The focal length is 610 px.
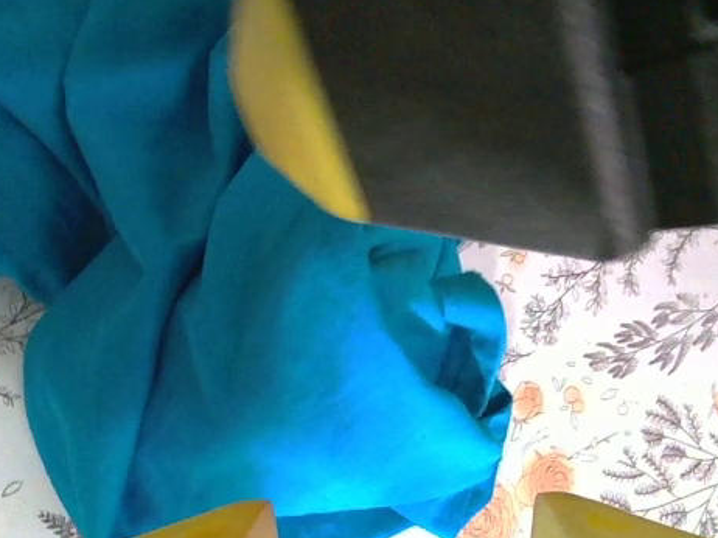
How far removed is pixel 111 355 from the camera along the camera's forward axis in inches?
6.92

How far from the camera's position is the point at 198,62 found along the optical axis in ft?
0.703

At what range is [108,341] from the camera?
0.579 ft

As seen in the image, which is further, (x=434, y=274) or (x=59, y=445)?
(x=59, y=445)

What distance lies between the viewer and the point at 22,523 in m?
0.203

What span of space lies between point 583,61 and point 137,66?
177mm

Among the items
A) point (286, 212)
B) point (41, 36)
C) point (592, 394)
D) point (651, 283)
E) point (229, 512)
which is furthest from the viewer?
point (651, 283)

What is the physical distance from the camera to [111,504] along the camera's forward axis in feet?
0.570

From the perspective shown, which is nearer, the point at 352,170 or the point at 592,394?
the point at 352,170

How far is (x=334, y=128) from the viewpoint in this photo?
0.079 meters

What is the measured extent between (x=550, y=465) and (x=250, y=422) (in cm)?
17.3

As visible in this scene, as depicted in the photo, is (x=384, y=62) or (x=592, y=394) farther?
(x=592, y=394)

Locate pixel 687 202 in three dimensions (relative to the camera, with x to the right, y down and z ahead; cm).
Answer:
(3.8, -0.8, 6.7)

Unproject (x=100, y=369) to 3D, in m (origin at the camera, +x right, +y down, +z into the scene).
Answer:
(-0.074, 0.029, 0.176)

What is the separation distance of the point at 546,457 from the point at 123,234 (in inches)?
8.06

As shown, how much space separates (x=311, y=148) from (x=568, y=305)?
239 millimetres

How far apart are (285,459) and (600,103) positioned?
0.125 m

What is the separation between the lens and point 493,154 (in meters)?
0.070

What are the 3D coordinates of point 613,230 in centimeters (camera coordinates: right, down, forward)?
(2.9, -0.4, 6.7)

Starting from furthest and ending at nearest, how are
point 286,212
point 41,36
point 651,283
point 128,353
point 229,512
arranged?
1. point 651,283
2. point 41,36
3. point 128,353
4. point 286,212
5. point 229,512

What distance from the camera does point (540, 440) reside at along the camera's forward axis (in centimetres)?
27.3

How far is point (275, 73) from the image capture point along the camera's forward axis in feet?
0.263
